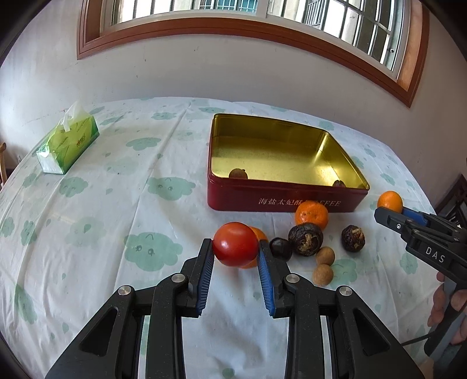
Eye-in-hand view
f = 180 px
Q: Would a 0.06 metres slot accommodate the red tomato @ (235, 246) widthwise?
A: yes
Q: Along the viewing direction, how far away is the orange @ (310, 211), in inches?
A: Estimated at 7.5 inches.
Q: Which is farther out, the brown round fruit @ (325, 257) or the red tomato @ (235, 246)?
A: The brown round fruit, I'd say.
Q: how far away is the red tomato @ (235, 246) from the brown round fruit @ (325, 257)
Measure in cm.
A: Roughly 12.1 centimetres in a straight line.
